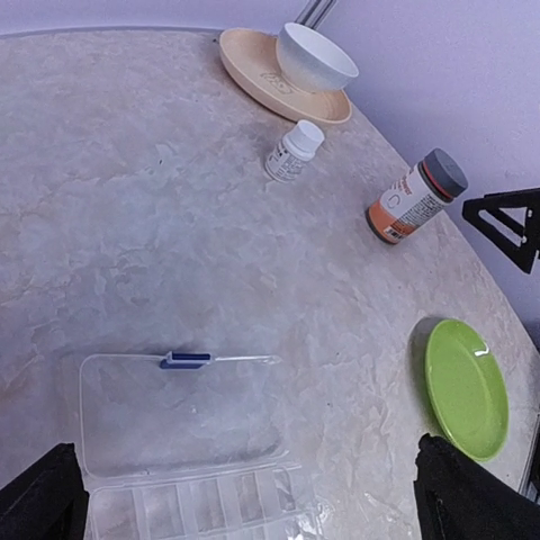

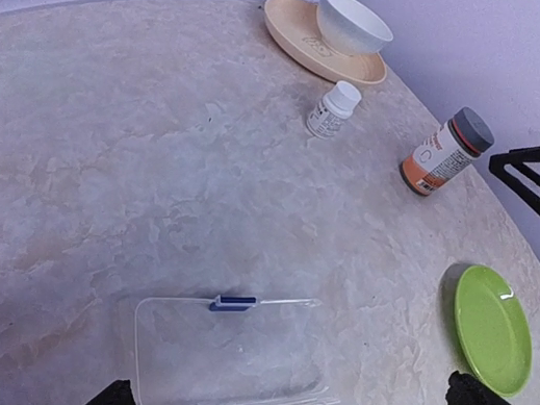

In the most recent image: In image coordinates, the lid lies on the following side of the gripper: right.
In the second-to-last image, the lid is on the right.
